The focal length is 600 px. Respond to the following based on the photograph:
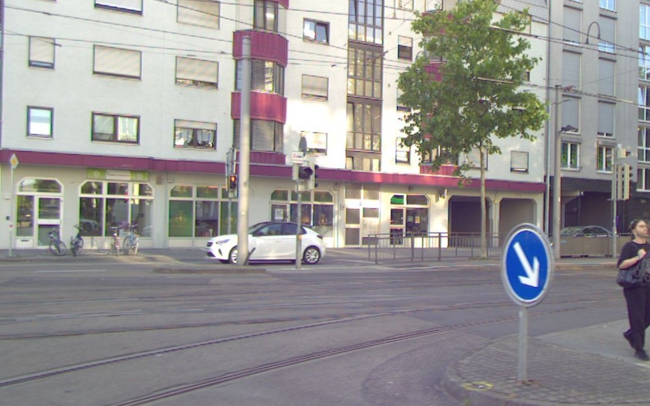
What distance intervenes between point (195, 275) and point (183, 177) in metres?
15.0

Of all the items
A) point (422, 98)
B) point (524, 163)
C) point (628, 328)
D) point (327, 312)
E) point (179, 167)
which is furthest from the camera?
point (524, 163)

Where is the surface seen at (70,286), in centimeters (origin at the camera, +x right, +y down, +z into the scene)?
(-474, 152, 1162)

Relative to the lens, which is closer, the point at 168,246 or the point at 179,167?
the point at 168,246

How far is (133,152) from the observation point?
26.1 meters

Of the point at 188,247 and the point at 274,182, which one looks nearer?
the point at 188,247

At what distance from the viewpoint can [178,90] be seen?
91.9 ft

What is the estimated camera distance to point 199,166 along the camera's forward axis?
1092 inches

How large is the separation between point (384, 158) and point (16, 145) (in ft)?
56.3

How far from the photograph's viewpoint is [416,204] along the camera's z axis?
119 ft

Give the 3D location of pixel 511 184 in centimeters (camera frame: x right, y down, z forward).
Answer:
(1117, -108, 3487)

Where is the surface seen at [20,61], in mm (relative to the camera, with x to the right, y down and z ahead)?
(-12312, -5520, 25531)

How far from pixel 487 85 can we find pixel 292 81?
43.0 ft

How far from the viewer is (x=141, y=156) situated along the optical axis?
26189 millimetres

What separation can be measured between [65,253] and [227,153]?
720 cm

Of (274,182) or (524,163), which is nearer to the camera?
(274,182)

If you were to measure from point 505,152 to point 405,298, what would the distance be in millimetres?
27321

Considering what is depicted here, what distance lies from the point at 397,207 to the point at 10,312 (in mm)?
28957

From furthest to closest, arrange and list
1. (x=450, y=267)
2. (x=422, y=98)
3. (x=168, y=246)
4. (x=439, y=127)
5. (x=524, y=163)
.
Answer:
(x=524, y=163)
(x=168, y=246)
(x=422, y=98)
(x=439, y=127)
(x=450, y=267)

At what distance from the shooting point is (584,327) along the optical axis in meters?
7.89

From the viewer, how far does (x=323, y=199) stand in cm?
3145

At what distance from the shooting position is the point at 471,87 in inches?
789

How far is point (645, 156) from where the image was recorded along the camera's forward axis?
4121 cm
